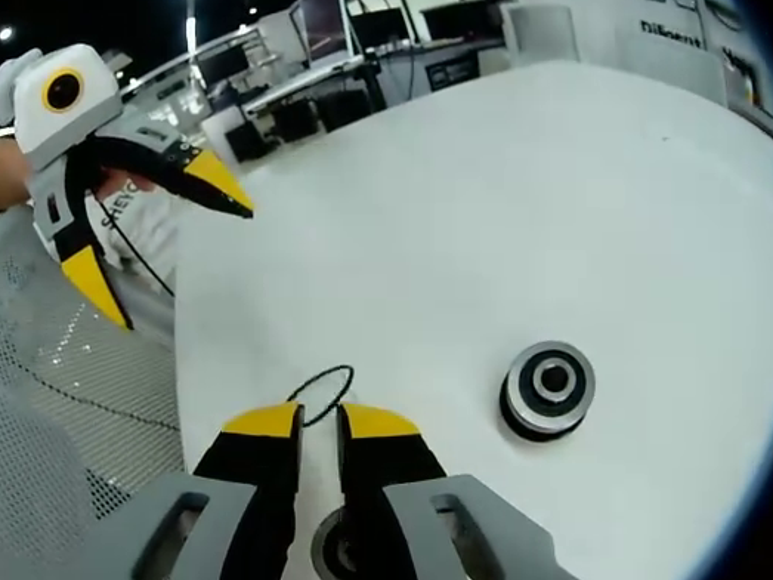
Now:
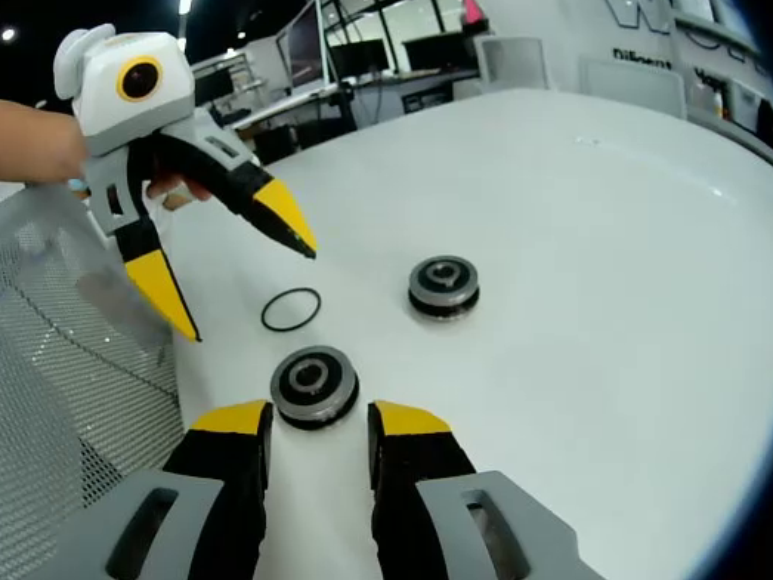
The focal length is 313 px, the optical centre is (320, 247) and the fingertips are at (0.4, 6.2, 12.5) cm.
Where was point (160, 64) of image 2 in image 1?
[79, 73]
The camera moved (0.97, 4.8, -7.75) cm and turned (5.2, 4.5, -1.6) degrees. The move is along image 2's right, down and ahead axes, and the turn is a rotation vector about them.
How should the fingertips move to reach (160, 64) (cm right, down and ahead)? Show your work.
Match in image 1: (79, 73)
Lens distortion: too large to triangulate
Depth by eye: about 13.8 cm
Right of the camera: about -9.1 cm
Down from the camera: about -10.4 cm
From the fingertips = (right, down, depth) - fingertips = (-9.1, -10.4, 13.8) - (0.4, 6.2, 12.5) = (-9.5, -16.6, 1.3) cm
Between the fingers? no
